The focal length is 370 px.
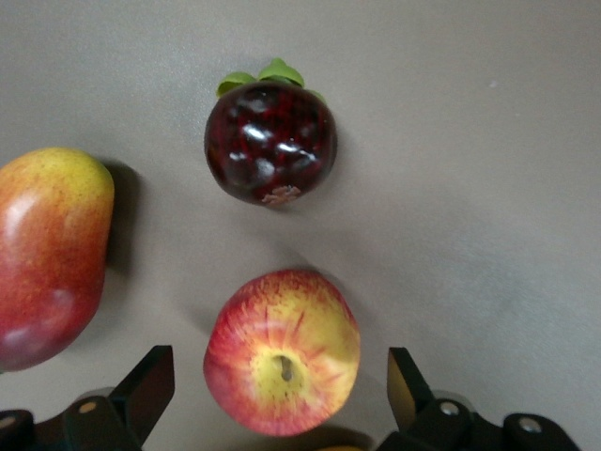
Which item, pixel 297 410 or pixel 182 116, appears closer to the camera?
pixel 297 410

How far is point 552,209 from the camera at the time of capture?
0.20 meters

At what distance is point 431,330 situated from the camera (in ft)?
0.70

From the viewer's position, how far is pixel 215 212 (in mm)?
207

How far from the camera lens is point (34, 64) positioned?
0.20 meters

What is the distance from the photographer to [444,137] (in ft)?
0.64

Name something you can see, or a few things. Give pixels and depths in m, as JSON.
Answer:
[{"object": "dark mangosteen", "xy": [270, 141], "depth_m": 0.149}, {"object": "mango", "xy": [47, 252], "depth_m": 0.163}, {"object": "apple", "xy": [281, 352], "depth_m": 0.151}]

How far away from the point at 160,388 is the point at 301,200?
115 millimetres

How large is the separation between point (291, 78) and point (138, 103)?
0.09 m

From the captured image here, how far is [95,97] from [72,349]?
15.3 centimetres

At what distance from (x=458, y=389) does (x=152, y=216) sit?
0.21m

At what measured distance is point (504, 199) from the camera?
200 mm

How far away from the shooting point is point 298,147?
0.15 meters

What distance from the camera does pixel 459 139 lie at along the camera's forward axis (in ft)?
0.64

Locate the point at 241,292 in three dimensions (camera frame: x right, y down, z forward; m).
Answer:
(-0.029, 0.030, 0.173)

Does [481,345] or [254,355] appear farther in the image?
[481,345]

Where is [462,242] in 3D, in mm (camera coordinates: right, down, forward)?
(89, 8, 204)

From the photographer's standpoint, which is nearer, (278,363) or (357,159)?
(278,363)
